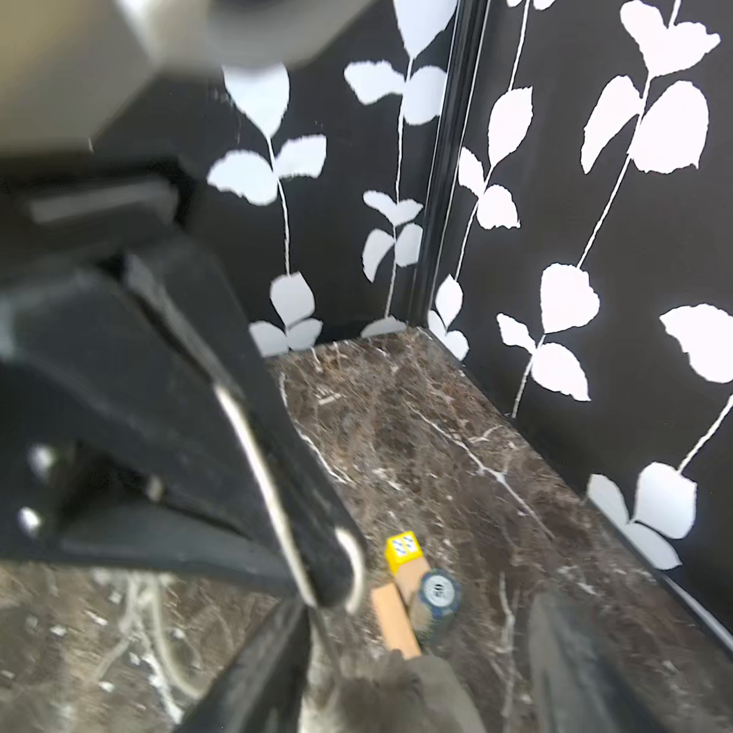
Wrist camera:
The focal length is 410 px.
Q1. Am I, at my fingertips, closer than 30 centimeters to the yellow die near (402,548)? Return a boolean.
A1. False

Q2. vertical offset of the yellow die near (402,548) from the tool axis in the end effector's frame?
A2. 25.8 centimeters down

